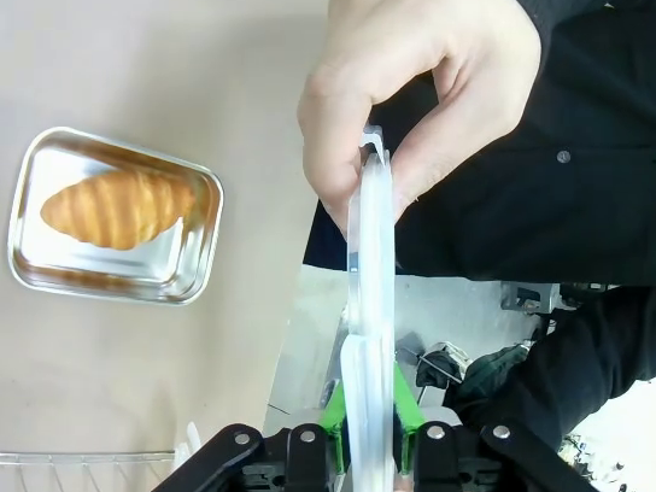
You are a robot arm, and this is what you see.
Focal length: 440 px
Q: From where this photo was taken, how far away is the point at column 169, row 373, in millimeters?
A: 438
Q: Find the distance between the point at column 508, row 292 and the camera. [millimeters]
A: 3242
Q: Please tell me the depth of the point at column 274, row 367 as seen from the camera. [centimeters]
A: 54.1
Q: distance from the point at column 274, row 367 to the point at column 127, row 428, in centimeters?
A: 20.4
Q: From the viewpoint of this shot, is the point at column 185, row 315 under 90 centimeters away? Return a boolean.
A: true
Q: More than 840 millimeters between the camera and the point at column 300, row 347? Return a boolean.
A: true
